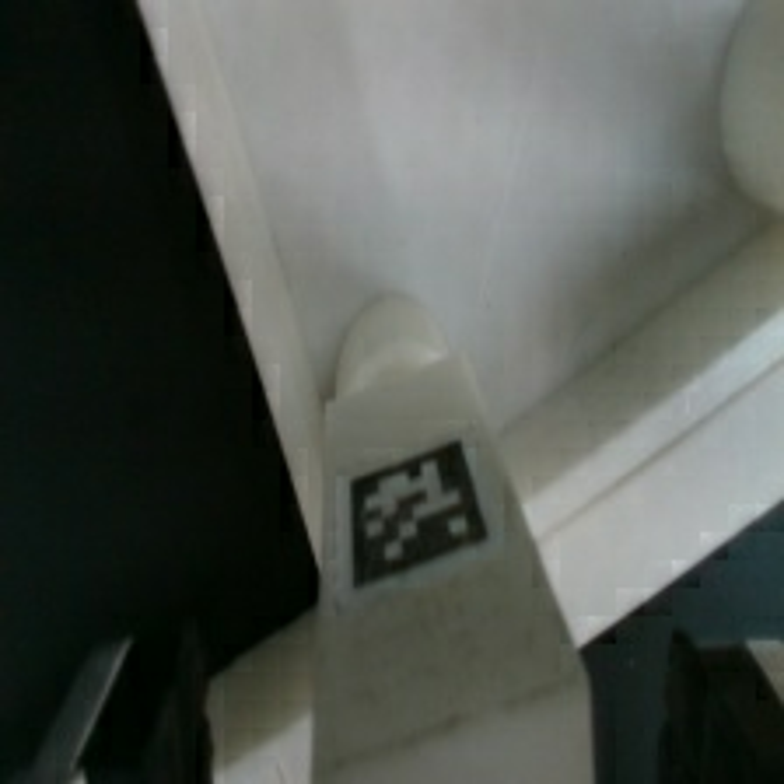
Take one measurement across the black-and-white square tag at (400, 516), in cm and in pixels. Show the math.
Real span ≈ 2.0 cm
Opposite edges: (351, 535), (472, 490)
Apparent span = √((472 − 351)² + (535 − 490)²) = 129 px
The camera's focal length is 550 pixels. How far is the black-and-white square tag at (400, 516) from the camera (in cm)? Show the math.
Depth = focal length × real span ÷ apparent span = 550 × 2.0 ÷ 129 = 8.5 cm
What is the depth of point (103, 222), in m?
0.141
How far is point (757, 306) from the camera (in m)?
0.139
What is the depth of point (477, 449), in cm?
9.6
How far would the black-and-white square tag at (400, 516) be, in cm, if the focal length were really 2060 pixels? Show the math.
Depth = focal length × real span ÷ apparent span = 2060 × 2.0 ÷ 129 = 31.9 cm
